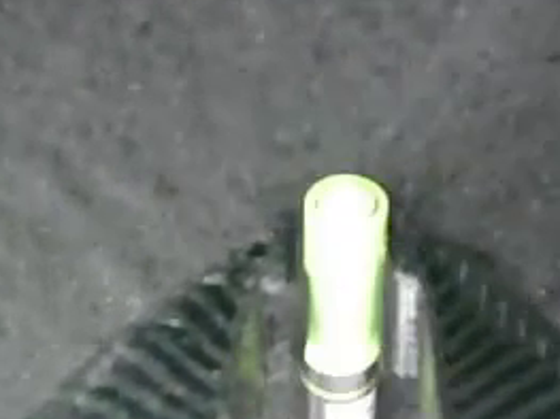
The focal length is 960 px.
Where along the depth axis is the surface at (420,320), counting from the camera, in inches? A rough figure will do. 4 in
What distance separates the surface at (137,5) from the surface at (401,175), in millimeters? 34 mm
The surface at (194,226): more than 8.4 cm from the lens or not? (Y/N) Y
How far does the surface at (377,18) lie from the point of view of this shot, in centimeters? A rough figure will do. 9 cm
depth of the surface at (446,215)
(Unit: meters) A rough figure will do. 0.11 m
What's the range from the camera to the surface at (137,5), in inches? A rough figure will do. 4 in
